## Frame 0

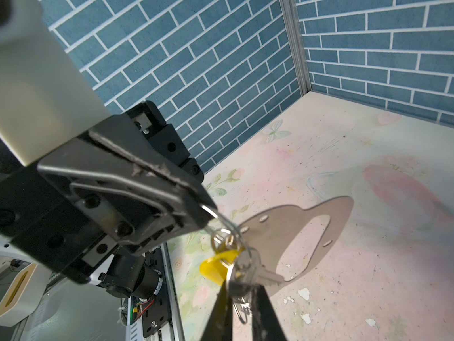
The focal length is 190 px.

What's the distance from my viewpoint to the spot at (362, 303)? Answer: About 11 in.
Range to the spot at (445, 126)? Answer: About 16 in.
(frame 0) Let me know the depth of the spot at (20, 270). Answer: About 37 in.
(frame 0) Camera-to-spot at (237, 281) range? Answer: About 3 in.
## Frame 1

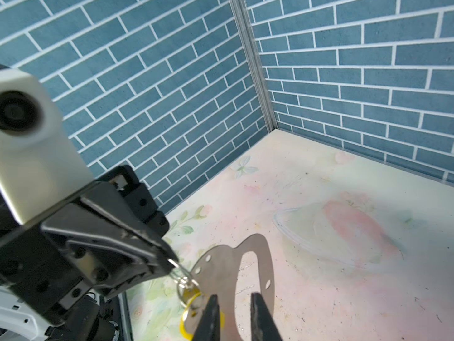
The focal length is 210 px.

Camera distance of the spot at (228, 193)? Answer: About 27 in.
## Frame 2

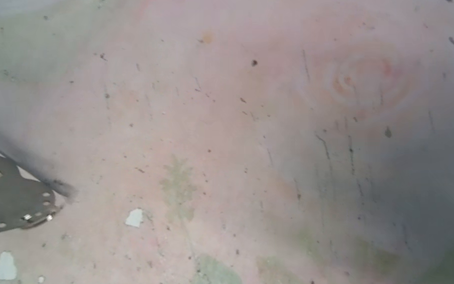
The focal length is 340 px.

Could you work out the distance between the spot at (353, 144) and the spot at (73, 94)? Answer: About 7 in.
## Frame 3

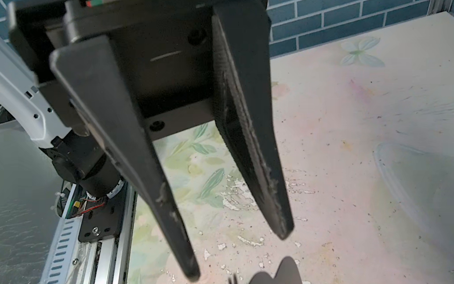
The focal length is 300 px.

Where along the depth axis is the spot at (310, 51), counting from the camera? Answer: About 27 in.
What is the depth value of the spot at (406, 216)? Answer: About 16 in.
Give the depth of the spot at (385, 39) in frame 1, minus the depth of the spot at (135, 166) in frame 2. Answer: 8 in.
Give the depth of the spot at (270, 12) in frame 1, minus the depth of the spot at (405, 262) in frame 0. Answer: 13 in.
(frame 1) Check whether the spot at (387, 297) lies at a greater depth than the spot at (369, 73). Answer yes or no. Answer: No.
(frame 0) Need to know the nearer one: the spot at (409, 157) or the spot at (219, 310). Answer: The spot at (219, 310).
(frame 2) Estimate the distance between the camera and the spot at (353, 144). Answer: About 7 in.
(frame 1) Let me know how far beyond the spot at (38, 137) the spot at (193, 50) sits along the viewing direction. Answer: About 22 in.
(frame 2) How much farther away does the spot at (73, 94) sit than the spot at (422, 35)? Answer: About 2 in.
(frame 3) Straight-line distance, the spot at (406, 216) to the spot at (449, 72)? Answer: About 12 in.
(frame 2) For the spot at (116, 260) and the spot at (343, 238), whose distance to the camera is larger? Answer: The spot at (116, 260).
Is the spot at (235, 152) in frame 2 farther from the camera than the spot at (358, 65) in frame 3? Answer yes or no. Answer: No.
